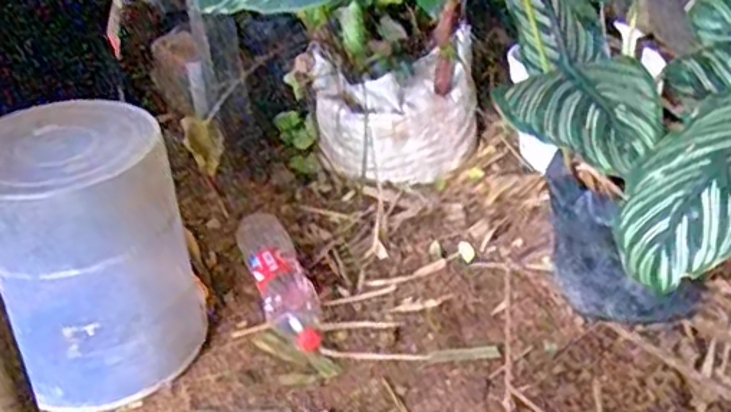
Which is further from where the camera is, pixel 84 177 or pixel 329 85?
pixel 329 85

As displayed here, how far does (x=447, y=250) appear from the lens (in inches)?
54.51

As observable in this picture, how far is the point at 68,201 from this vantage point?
40.00 inches

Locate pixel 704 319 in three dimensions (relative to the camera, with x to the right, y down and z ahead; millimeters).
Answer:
(476, 159, 1113)

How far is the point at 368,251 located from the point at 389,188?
0.166 meters

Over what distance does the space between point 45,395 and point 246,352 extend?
0.283 m

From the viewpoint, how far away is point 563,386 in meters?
1.102

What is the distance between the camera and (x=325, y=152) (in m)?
1.638

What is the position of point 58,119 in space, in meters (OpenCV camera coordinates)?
(-0.418, -0.117, 1.108)

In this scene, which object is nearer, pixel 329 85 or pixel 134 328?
pixel 134 328

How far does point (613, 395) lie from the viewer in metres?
1.080

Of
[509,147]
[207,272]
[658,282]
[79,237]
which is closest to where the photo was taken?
[658,282]

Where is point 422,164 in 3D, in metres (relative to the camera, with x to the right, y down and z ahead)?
(0.113, -0.081, 1.566)

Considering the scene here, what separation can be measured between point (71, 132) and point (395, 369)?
55.9cm

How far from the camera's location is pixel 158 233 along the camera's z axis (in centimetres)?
106.7

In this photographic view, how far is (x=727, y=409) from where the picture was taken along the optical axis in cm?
101.3

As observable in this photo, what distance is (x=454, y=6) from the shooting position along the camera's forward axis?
152.7 cm

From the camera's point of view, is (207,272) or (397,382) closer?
(397,382)

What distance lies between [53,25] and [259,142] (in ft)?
1.817

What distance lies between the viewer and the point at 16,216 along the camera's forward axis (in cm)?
99.6

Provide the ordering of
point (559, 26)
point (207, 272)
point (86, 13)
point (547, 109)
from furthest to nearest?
point (86, 13), point (207, 272), point (559, 26), point (547, 109)

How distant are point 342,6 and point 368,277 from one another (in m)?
0.577

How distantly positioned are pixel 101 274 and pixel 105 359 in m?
0.154
